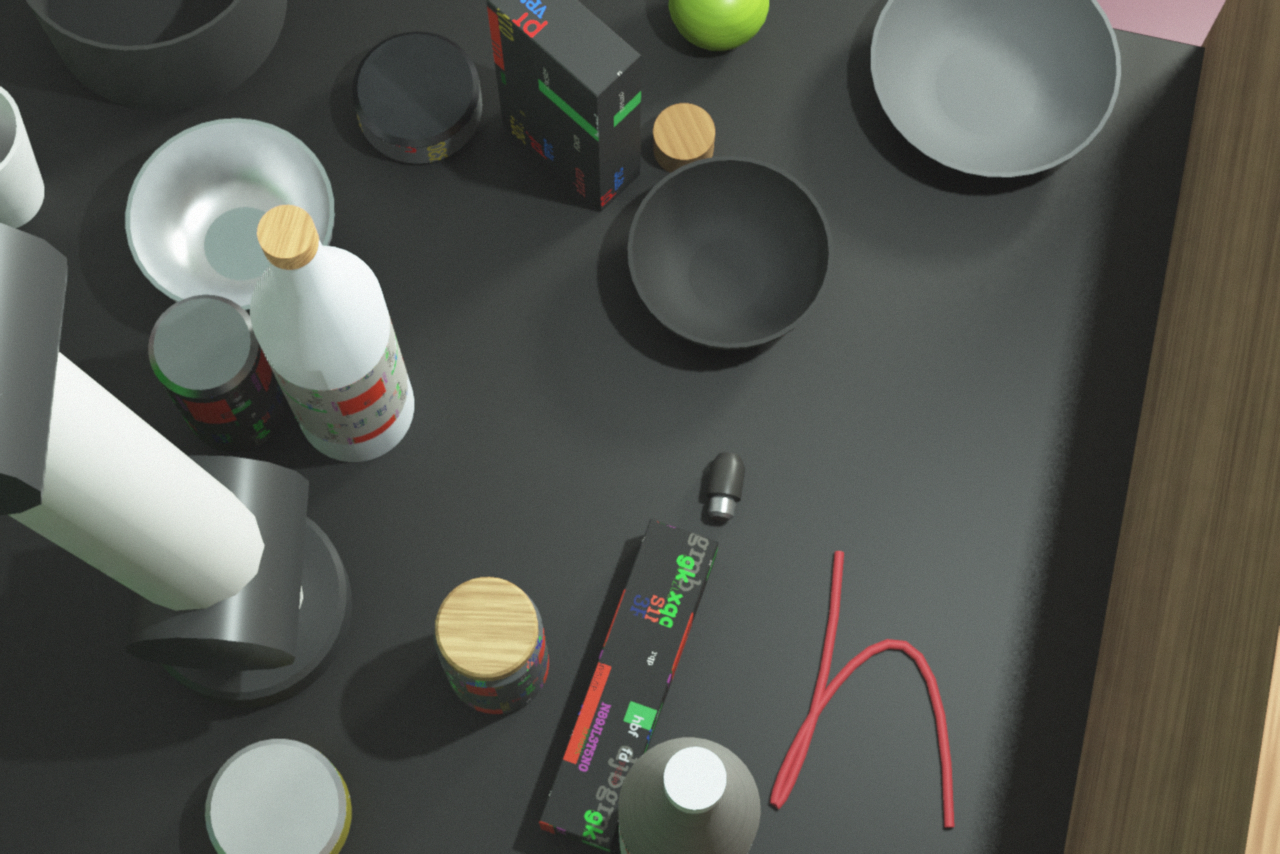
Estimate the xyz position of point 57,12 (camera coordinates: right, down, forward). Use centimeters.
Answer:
(-40.1, -28.5, 151.0)

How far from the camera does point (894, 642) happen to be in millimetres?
1380

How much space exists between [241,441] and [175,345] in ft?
0.345

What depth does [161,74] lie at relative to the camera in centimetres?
143.8

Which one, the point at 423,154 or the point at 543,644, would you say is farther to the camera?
the point at 423,154

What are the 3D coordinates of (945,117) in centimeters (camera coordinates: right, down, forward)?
(20.7, -21.0, 148.8)

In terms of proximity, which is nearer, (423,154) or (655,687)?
(655,687)

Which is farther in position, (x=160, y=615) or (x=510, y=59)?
(x=510, y=59)

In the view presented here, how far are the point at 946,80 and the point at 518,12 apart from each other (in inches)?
13.15

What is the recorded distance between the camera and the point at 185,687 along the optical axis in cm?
137.7

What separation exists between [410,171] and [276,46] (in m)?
0.133

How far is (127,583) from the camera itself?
117.2 cm

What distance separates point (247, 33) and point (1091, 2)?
56.3 centimetres

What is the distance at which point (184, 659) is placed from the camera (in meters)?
1.281

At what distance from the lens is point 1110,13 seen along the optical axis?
2.186m

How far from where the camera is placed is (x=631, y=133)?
140.2 cm

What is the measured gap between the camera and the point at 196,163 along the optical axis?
4.760ft

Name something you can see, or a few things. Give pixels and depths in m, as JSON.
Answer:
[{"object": "can", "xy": [217, 373], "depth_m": 1.309}, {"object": "plug", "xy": [725, 485], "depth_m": 1.393}]
